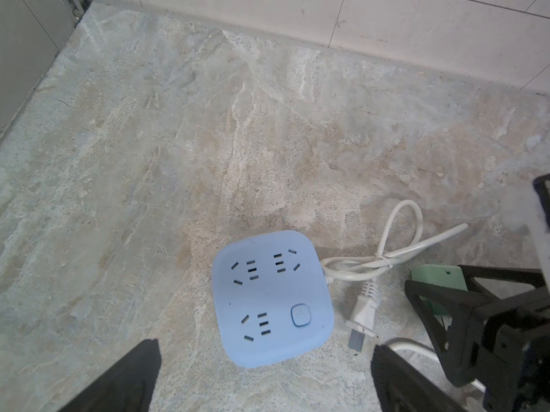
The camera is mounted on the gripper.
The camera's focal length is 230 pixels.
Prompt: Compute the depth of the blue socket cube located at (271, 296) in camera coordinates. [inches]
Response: It's 7.6 inches away.

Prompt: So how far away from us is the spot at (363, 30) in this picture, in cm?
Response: Roughly 37.2 centimetres.

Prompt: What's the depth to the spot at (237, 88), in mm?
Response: It's about 317 millimetres away.

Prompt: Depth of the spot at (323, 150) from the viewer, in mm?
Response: 295 millimetres from the camera.

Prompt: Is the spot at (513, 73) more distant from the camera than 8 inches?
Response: yes

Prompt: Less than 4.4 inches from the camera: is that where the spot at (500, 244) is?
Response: no

